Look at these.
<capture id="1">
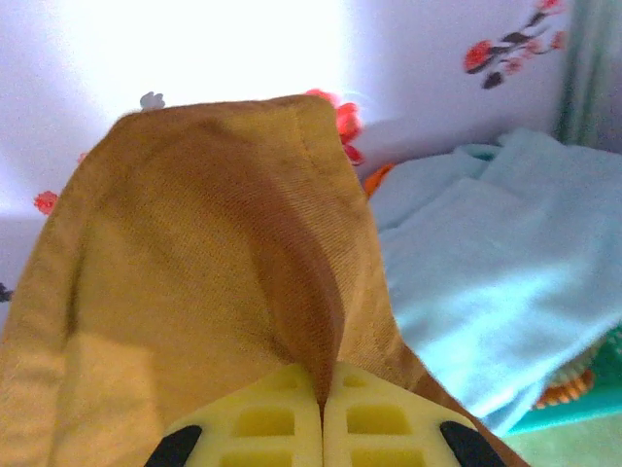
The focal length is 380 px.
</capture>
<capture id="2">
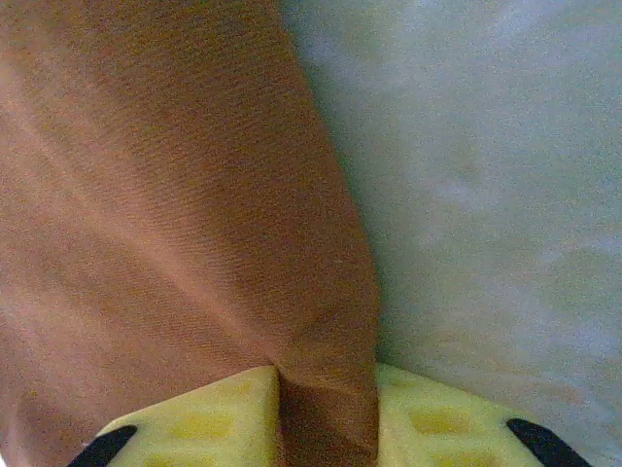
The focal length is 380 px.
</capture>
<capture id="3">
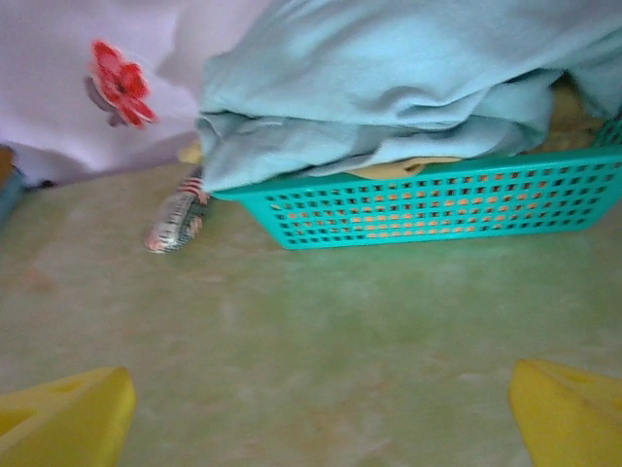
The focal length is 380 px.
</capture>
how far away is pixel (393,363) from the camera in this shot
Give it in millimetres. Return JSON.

{"result_mm": 275}

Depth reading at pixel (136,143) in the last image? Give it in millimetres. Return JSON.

{"result_mm": 559}

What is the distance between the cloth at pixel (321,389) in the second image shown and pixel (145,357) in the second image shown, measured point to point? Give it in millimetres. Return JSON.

{"result_mm": 65}

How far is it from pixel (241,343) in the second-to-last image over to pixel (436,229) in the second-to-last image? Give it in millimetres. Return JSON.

{"result_mm": 53}

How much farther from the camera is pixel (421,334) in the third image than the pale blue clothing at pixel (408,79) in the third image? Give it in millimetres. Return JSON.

{"result_mm": 52}

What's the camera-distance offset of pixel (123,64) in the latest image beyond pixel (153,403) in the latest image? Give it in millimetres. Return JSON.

{"result_mm": 192}

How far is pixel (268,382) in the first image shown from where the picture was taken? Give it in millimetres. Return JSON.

{"result_mm": 79}

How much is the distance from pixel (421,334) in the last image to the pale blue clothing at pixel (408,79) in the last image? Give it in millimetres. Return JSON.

{"result_mm": 181}

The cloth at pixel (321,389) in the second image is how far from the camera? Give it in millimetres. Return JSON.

{"result_mm": 78}

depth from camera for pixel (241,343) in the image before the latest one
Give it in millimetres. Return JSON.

{"result_mm": 90}

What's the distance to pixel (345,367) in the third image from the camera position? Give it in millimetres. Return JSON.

{"result_mm": 281}

